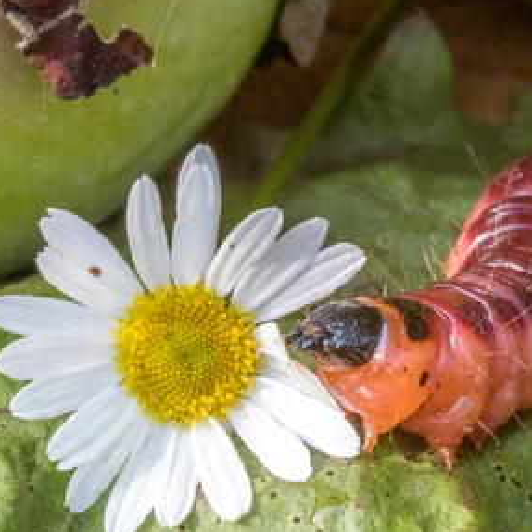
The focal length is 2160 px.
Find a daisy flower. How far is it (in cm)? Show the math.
Location: (177, 353)
Edges: (84, 508), (254, 212)
Size in pixels = √((254 - 84)² + (508 - 212)²) = 341 px
Physical size ≈ 3.7 cm
Distance from the camera = focal length · physical size / size in pixels = 2160 · 3.7 / 341 = 23.4 cm
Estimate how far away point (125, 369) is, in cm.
23.4
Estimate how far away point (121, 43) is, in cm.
23.2
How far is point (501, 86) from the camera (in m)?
0.310
